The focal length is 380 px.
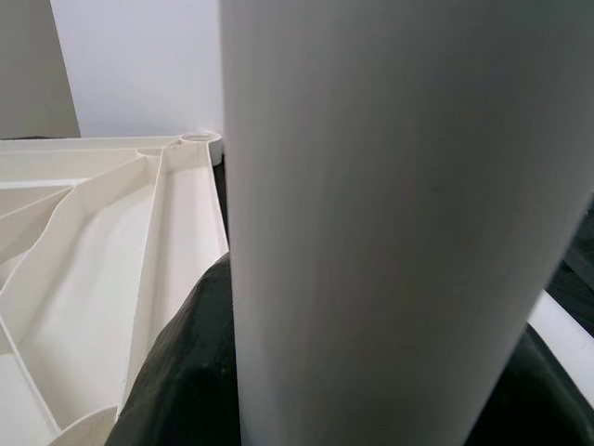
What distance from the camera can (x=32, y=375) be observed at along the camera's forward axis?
0.498ft

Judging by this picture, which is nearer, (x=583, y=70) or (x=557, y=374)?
(x=583, y=70)

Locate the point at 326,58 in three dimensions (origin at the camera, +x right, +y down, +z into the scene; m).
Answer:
(0.004, -0.019, 0.043)

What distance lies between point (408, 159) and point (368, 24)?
0.01 m

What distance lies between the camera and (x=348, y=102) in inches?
1.72

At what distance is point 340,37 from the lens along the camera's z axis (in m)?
0.04

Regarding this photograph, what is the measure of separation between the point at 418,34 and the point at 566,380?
6.1 centimetres

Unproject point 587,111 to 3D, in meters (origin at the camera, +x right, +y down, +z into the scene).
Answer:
(0.034, -0.013, 0.044)

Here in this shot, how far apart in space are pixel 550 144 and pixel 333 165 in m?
0.03

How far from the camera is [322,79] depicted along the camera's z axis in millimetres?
44

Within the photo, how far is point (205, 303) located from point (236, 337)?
1.0cm

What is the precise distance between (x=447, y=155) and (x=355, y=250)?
0.053ft

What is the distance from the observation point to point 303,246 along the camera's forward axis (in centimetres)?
5.1

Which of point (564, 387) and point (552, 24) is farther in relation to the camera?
point (564, 387)

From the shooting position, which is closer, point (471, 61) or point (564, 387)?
point (471, 61)

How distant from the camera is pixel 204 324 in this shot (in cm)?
6.2

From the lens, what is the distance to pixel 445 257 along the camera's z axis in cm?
4.8

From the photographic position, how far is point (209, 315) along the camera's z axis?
6.4 centimetres

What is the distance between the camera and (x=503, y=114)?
0.137 feet

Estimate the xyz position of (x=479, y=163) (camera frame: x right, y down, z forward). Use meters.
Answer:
(0.021, -0.006, 0.044)

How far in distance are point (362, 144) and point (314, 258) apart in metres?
0.02
